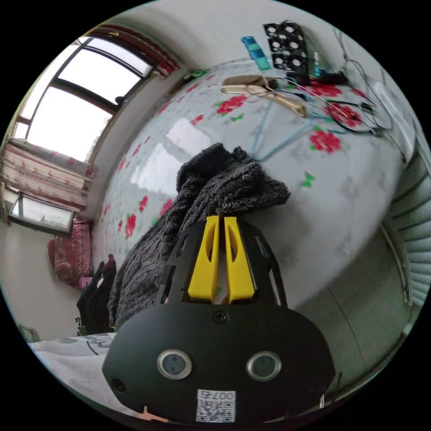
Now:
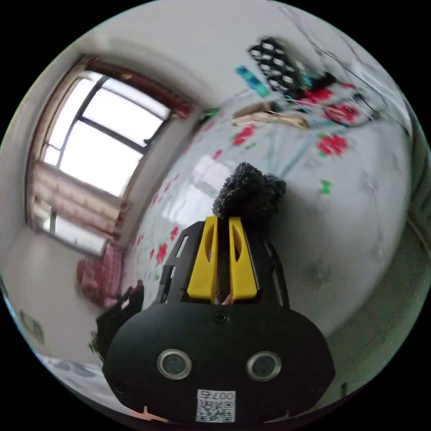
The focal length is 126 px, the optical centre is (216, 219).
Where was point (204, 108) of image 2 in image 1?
[192, 69]
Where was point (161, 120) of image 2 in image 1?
[139, 77]
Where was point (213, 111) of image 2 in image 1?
[201, 73]
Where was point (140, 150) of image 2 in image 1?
[111, 109]
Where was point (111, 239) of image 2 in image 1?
[77, 211]
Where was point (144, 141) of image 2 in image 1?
[116, 99]
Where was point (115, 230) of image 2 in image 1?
[81, 201]
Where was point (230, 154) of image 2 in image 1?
[212, 122]
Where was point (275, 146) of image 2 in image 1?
[264, 125]
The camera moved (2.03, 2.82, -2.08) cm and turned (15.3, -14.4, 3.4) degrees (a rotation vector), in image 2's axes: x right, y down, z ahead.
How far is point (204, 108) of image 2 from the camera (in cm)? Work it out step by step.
In image 1: (192, 69)
Lens distortion: too large to triangulate
Depth ≈ 149.3 cm
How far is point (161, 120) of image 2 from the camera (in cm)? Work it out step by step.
In image 1: (139, 77)
Lens distortion: too large to triangulate
Depth ≈ 158.5 cm
